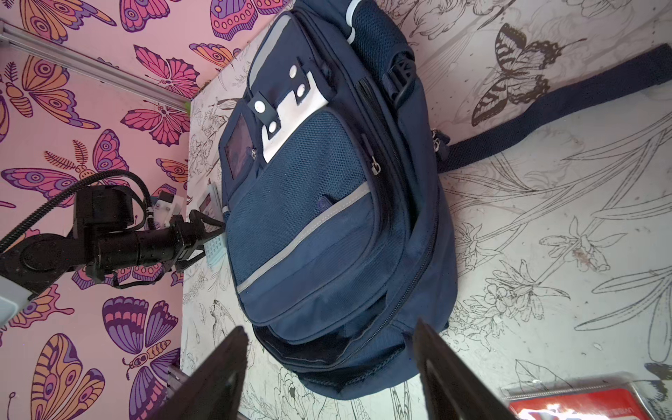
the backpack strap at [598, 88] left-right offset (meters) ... 0.205 right
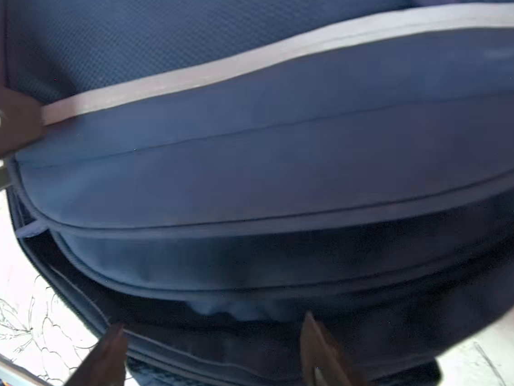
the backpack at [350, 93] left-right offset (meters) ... 0.050 right
